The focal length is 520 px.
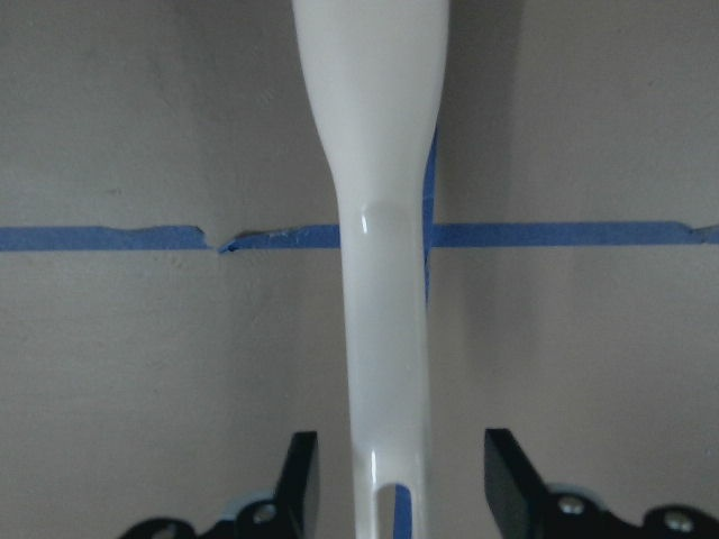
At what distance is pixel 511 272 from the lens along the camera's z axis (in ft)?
0.692

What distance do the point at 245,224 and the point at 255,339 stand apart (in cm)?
5.2

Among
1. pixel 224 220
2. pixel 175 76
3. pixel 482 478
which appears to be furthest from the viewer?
pixel 482 478

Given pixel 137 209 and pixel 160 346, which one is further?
pixel 160 346

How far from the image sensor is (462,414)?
0.241 meters

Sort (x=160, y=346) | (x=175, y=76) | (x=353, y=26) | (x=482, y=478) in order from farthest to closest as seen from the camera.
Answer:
(x=482, y=478)
(x=160, y=346)
(x=175, y=76)
(x=353, y=26)

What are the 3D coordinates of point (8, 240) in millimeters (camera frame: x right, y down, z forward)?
(-137, -12, 201)

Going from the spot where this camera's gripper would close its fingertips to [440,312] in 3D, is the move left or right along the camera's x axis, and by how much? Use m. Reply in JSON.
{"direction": "right", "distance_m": 0.021}

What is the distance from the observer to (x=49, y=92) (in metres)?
0.179

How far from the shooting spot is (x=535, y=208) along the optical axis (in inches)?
7.87

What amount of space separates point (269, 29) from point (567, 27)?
0.326 feet

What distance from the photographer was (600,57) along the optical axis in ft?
0.584

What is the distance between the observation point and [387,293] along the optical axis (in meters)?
0.142

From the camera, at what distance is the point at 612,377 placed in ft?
0.768

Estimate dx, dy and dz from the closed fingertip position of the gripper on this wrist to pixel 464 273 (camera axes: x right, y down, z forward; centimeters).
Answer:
(2.9, -5.7, 5.0)

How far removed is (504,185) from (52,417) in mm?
222

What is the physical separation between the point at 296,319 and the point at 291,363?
2.2 centimetres

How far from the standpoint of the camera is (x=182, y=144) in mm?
187

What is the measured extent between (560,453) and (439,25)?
0.209 m

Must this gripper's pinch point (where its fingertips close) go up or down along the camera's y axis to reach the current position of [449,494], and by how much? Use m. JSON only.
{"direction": "down", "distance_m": 0.055}

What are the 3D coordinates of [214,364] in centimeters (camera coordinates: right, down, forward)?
(-6.4, 4.1, 22.7)

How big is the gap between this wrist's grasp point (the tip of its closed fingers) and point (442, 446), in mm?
96

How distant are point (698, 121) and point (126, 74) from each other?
0.665 ft

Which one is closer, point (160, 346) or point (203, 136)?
point (203, 136)

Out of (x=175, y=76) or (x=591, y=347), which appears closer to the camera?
(x=175, y=76)

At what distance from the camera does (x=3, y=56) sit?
0.570 ft

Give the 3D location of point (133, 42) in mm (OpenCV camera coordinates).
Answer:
(-76, -76, 173)
